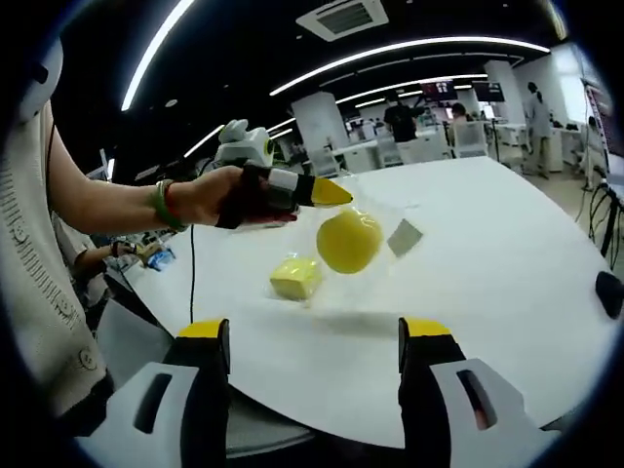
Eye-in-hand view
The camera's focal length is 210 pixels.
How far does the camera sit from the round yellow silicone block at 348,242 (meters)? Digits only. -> 0.232
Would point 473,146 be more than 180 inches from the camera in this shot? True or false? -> False.
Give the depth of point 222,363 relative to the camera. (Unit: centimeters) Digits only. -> 7.5
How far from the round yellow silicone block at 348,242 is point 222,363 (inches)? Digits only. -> 7.2
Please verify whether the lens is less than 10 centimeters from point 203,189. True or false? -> False.
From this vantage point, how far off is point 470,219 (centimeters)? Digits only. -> 38.2
